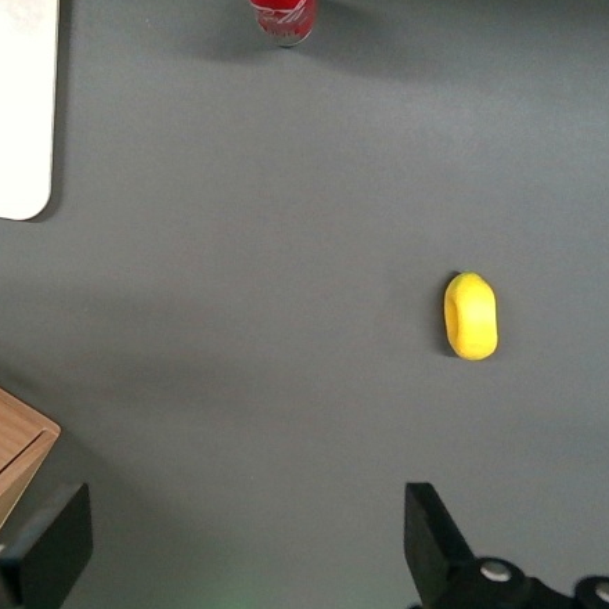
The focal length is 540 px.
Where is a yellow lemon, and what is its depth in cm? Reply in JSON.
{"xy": [469, 299], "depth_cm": 49.7}
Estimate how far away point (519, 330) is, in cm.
54.7
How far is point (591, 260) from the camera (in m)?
0.53
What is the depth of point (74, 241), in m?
0.54
